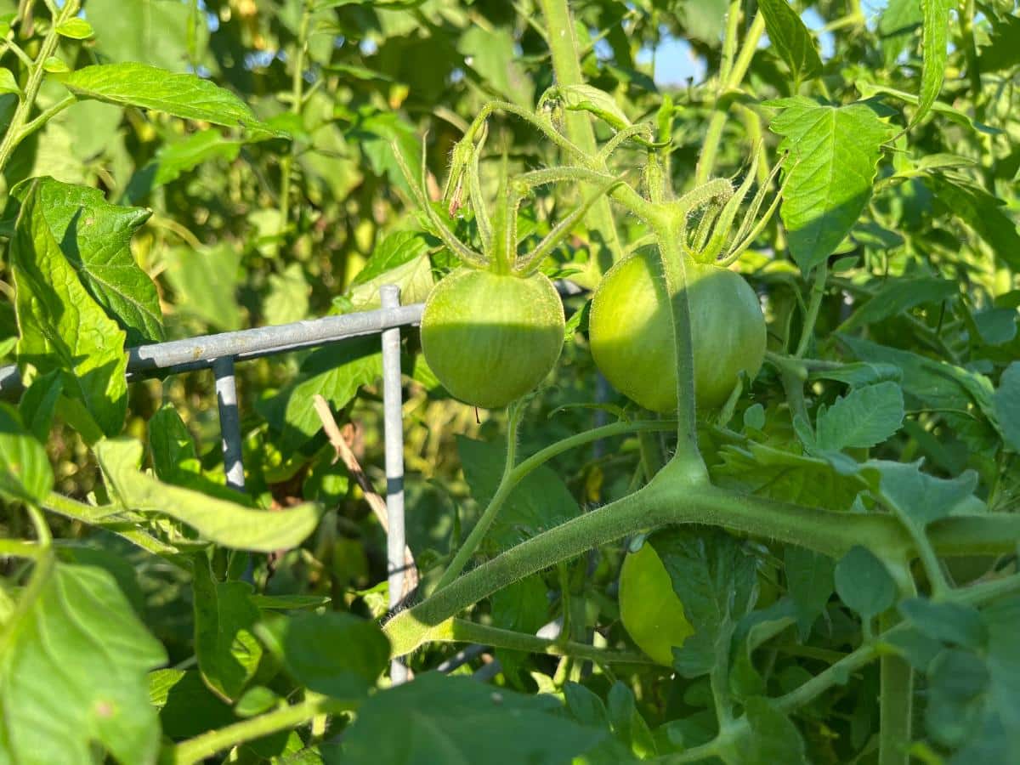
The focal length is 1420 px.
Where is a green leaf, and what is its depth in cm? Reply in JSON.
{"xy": [65, 322], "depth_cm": 40.2}
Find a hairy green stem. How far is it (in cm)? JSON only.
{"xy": [651, 514], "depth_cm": 41.2}
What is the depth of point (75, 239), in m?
0.452
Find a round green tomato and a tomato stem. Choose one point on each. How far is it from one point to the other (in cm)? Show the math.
Round green tomato: at (652, 332), depth ≈ 44.6 cm
Tomato stem: at (679, 332), depth ≈ 41.5 cm
Difference in the image plane ≈ 0.5 cm
Depth difference = 44.6 - 41.5 = 3.1 cm
Total distance = sqrt(difference in the image plane^2 + depth difference^2) = sqrt(0.5^2 + 3.1^2) = 3.1 cm
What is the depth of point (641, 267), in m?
0.456
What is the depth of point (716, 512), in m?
0.405
